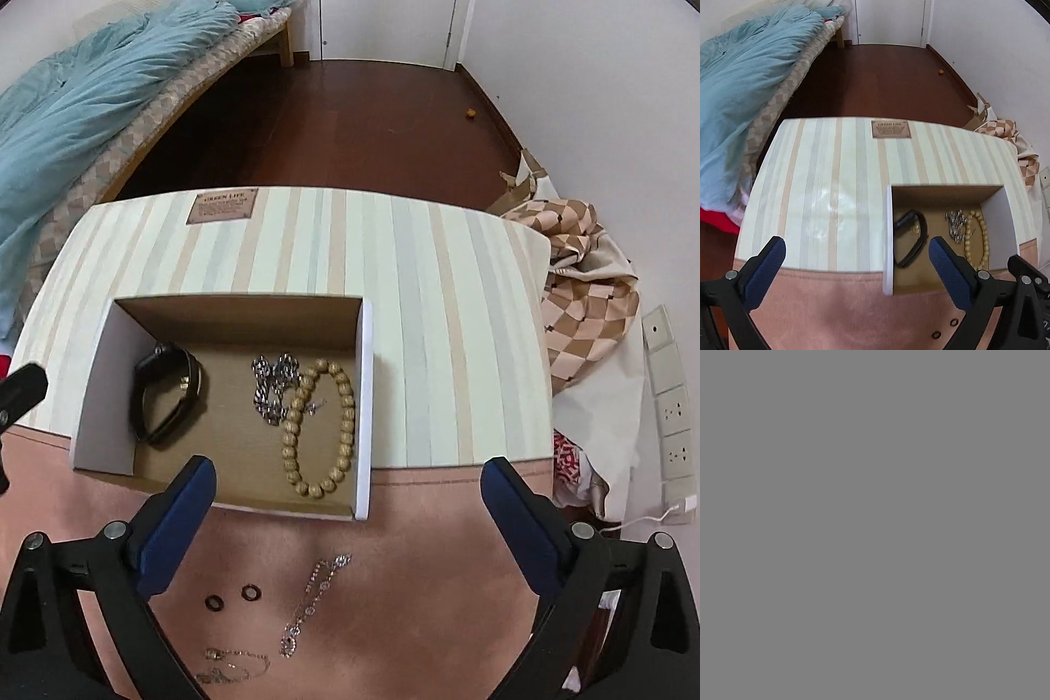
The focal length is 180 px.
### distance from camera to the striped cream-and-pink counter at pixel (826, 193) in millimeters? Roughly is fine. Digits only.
266

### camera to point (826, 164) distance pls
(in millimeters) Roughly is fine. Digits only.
293

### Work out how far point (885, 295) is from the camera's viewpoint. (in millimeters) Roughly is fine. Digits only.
193

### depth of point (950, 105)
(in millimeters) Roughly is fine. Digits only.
1134

